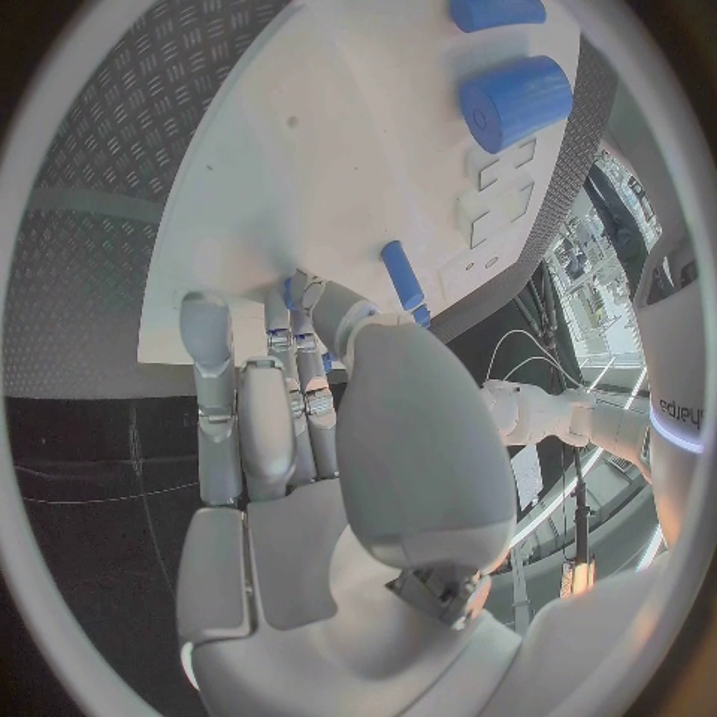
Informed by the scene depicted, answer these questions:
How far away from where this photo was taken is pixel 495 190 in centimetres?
10.8

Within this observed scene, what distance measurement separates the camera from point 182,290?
0.306 feet

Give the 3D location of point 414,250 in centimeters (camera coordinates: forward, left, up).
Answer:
(16.2, -5.4, 7.6)

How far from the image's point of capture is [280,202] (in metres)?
0.083

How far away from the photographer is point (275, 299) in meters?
0.128

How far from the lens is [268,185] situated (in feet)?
0.240

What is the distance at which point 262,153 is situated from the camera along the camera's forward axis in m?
0.060

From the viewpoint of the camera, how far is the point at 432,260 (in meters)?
0.187

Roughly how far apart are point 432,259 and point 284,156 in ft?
0.530

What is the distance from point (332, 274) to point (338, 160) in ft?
0.245

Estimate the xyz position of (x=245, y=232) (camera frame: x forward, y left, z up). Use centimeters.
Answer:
(8.7, 5.4, 5.2)

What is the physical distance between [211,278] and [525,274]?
2.020 feet

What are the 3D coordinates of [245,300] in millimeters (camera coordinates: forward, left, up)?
(130, 76, 33)

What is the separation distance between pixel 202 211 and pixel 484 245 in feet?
0.848

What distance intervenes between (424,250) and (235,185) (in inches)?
6.17

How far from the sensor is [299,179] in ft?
0.255

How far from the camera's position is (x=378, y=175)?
93 mm

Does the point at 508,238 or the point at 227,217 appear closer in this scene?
the point at 227,217

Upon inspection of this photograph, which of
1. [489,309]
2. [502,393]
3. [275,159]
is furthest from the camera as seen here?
[489,309]

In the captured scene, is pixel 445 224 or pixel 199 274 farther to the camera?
pixel 445 224

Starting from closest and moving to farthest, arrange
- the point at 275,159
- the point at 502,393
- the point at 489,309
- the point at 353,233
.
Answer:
the point at 275,159, the point at 353,233, the point at 502,393, the point at 489,309

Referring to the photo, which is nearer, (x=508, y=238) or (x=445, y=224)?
(x=445, y=224)

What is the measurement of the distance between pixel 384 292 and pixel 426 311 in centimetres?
9.2
